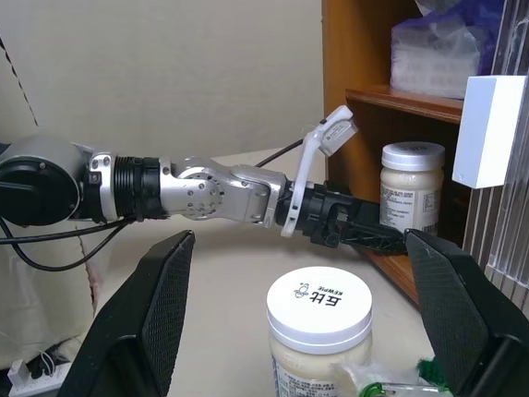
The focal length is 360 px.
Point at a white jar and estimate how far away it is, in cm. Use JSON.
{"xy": [318, 305], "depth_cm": 18.0}
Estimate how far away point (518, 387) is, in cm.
6.6
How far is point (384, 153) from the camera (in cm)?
31.3
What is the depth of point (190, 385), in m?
0.26
